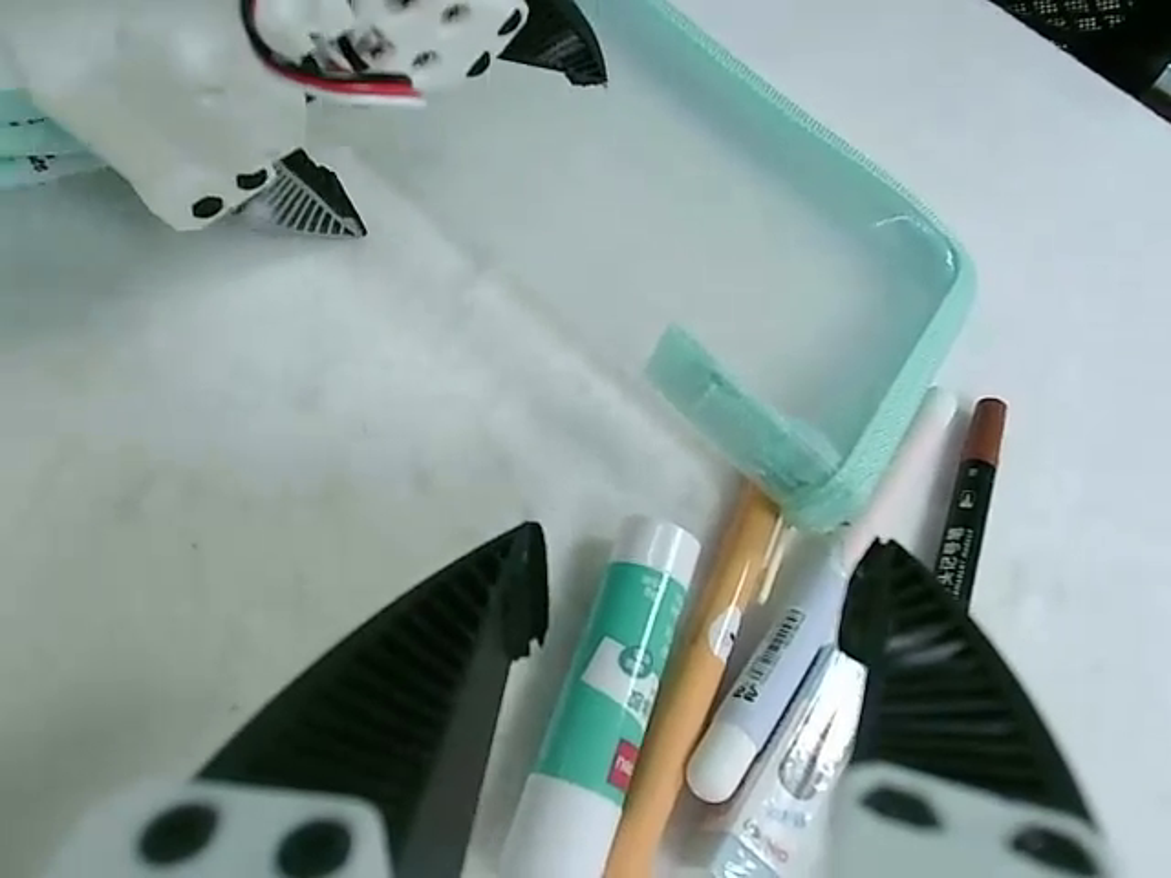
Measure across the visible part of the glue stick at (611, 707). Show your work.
Physical span ~ 1.9 cm
Opposite edges: (561, 692), (648, 718)
Span in pixels = sqrt((648 - 561)**2 + (718 - 692)**2) = 91 px
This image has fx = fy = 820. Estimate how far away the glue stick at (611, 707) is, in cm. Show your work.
Depth = focal length * physical span / span in pixels = 820 * 1.9 / 91 = 17.1 cm
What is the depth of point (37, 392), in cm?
17.8
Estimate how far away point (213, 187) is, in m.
0.16
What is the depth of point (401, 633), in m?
0.10
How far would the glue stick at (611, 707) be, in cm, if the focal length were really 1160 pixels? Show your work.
Depth = focal length * physical span / span in pixels = 1160 * 1.9 / 91 = 24.2 cm
